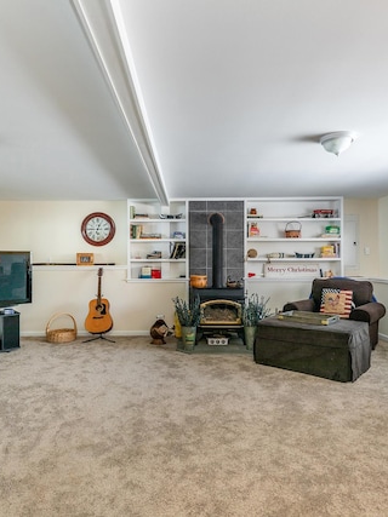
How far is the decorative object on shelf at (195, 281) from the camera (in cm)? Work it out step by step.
Opposite edges: (186, 281), (207, 281)
Real size ≈ 31.0 cm
Size in pixels = 207 − 186 = 21 px
Focal length ≈ 340 px
Distance = focal length × real size ÷ size in pixels = 340 × 31.0 ÷ 21 = 501.9 cm
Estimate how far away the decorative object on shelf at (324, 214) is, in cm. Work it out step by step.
Opposite edges: (311, 213), (335, 213)
Real size ≈ 35.8 cm
Size in pixels = 335 − 311 = 24 px
Distance = focal length × real size ÷ size in pixels = 340 × 35.8 ÷ 24 = 507.2 cm
